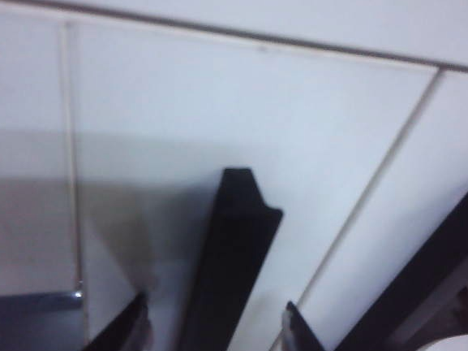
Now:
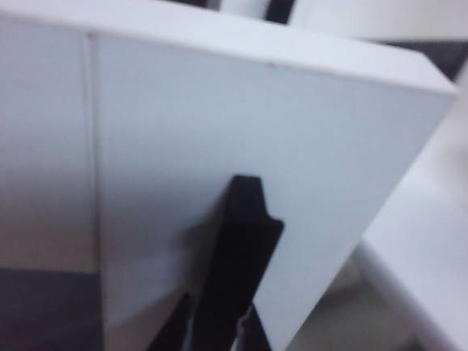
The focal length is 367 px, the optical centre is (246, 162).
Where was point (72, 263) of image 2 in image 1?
moved
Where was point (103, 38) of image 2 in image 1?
moved
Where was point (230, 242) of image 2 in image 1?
moved
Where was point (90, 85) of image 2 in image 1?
moved
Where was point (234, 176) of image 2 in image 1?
moved
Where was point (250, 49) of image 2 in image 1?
moved
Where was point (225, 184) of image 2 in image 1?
moved
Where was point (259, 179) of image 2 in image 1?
moved
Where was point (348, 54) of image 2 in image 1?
moved
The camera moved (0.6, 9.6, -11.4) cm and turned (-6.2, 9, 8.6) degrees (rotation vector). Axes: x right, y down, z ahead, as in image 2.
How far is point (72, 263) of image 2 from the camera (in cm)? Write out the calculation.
In image 1: it moved, so can't triangulate
Estimated depth ~ 9.1 cm
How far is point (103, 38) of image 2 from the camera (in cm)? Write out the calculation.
In image 1: it moved, so can't triangulate
Estimated depth ~ 6.1 cm
